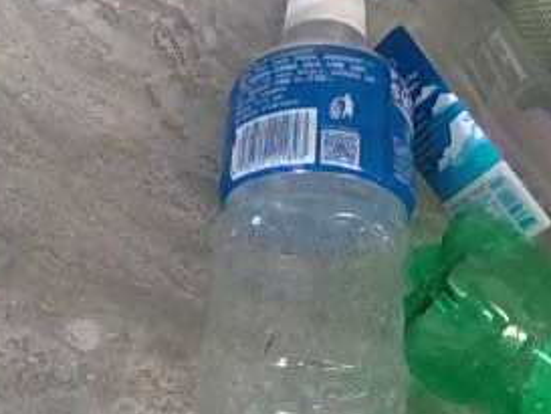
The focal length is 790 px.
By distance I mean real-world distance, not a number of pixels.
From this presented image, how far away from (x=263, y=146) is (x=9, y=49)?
0.104m

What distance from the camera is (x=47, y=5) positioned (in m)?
0.291

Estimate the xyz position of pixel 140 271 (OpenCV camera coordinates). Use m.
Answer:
(-0.045, 0.021, 0.266)

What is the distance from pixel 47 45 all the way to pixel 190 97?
54 millimetres

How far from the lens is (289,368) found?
211mm

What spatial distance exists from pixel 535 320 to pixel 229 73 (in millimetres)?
146

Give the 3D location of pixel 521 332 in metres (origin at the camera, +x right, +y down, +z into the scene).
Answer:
(0.079, 0.040, 0.252)

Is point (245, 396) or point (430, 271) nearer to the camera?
point (245, 396)

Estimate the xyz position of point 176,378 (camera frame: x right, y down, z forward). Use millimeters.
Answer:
(-31, 55, 257)

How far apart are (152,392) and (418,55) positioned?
5.71 inches

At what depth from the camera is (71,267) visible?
0.258 meters

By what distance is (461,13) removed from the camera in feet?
0.953

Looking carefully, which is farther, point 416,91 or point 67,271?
point 416,91

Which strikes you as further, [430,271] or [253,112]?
[430,271]

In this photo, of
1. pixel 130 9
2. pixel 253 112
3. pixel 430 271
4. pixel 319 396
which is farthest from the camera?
pixel 130 9

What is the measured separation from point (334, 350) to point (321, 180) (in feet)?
0.164

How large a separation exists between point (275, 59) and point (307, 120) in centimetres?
2.7

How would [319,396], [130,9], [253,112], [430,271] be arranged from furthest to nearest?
[130,9], [430,271], [253,112], [319,396]

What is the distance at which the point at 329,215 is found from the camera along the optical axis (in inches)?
9.08

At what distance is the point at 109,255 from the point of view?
264mm

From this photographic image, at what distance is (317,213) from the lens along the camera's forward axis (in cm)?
23.1

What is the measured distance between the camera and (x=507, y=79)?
0.943 feet

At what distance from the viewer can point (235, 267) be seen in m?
0.231
